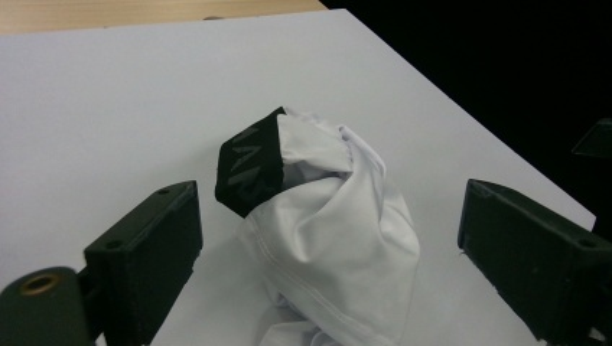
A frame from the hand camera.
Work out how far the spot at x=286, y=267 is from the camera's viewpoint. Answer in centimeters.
Roughly 15.0 centimeters from the viewpoint.
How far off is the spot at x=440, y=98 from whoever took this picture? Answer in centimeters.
Roughly 48.8 centimeters.
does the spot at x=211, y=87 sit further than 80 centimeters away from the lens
no
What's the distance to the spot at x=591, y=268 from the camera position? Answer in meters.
It's 0.058 meters away.
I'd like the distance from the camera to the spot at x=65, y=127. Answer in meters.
I'd estimate 0.256 meters.
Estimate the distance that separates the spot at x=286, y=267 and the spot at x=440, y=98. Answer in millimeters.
Somewhere around 435 millimeters.
